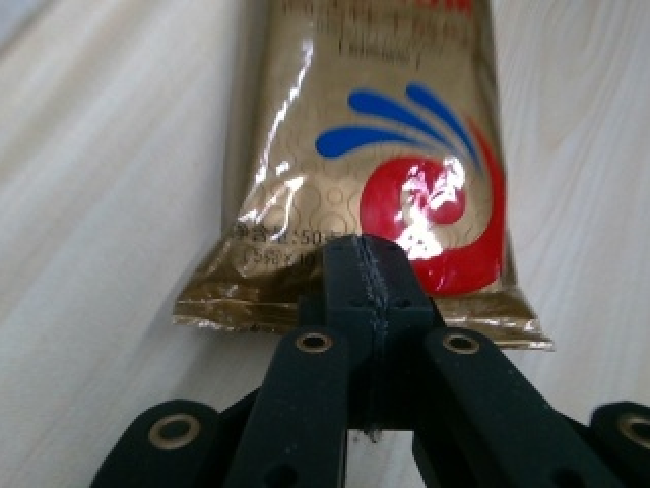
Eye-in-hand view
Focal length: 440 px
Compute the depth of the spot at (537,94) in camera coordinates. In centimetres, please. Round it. around 17cm
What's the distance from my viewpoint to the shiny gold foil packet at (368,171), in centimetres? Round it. around 11cm
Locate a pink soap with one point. no pink soap visible
